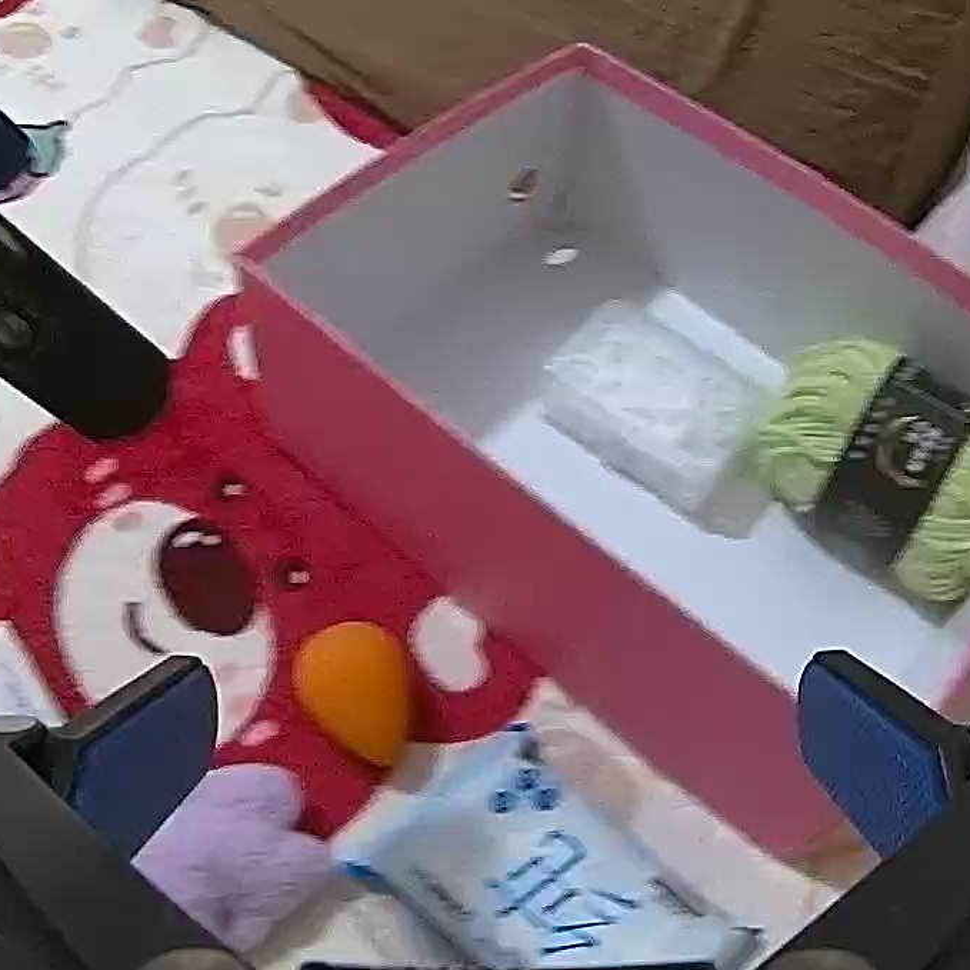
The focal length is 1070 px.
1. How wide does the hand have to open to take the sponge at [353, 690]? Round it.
5 cm, roughly.
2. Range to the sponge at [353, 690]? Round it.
About 35 cm from the camera.
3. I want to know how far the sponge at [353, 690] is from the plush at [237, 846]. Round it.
Just about 7 cm.
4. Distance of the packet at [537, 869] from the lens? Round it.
34 cm or so.
